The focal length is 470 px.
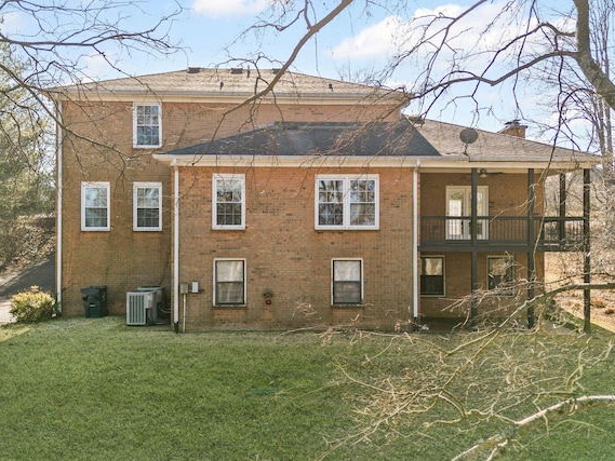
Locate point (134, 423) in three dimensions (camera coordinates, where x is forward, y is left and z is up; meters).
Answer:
(7.47, 2.73, -3.06)

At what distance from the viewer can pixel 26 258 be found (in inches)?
1014

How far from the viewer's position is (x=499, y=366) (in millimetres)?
4706

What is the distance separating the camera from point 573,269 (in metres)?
15.1

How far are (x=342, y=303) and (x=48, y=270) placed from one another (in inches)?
708

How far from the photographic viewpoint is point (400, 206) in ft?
42.4

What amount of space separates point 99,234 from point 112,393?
25.8 feet

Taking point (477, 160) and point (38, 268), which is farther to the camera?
point (38, 268)

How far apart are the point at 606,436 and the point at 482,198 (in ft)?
30.0

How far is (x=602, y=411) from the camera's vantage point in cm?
799

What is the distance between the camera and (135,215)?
1510cm

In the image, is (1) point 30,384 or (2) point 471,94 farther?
(1) point 30,384

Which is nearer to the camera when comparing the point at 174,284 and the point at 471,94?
the point at 471,94

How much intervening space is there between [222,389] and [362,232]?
6.06 metres

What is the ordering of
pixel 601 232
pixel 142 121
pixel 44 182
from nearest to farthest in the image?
pixel 44 182 → pixel 601 232 → pixel 142 121

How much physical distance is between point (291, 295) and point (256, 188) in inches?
122

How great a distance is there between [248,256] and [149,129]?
573 cm

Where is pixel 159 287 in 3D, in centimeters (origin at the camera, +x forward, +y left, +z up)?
(1453, 455, -176)

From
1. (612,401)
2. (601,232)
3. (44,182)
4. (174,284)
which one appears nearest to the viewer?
(612,401)

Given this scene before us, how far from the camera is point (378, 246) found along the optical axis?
1295cm

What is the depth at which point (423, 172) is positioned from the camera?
13.9 meters

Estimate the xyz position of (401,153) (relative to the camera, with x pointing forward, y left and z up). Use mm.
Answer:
(6614, -1314, 1072)

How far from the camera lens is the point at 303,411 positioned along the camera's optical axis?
784 centimetres
